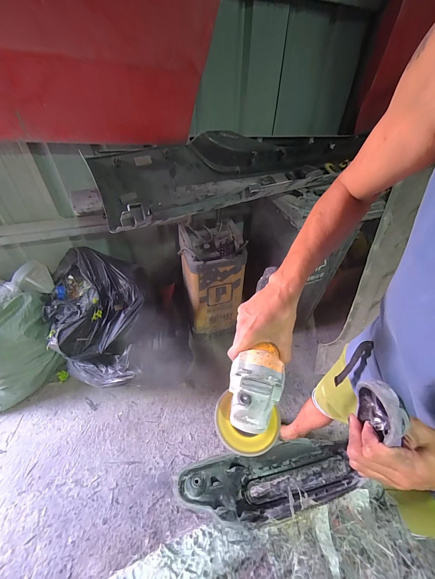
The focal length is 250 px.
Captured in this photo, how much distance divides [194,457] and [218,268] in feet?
2.86

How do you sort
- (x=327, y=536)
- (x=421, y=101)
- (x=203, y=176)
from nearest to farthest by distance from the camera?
(x=421, y=101), (x=327, y=536), (x=203, y=176)

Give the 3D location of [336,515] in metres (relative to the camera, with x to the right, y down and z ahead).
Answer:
(0.164, 0.311, 0.338)

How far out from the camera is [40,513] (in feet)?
3.13

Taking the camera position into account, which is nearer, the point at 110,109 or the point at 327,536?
the point at 327,536

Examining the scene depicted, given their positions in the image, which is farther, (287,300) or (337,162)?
(337,162)

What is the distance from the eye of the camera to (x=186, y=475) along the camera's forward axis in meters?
0.32

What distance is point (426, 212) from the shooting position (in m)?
0.25

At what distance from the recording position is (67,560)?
862 millimetres

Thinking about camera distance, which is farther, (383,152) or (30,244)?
(30,244)

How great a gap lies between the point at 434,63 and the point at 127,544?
4.570 feet

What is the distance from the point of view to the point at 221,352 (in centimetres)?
152.0

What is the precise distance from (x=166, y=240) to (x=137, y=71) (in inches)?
30.14

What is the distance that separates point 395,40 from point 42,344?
6.098 ft

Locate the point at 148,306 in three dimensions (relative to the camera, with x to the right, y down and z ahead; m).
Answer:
(-0.391, 0.096, 1.387)

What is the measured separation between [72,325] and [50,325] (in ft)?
0.56

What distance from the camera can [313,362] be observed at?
4.804ft

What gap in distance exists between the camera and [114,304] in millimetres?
1128

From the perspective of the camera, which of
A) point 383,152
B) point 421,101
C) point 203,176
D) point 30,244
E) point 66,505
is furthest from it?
point 30,244

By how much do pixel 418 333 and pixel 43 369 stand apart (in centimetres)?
149.0

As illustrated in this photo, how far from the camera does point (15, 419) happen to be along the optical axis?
1.21 metres

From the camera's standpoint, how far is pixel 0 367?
3.490ft

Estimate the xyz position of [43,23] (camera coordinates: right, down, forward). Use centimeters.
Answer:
(-51.3, -78.5, 72.5)
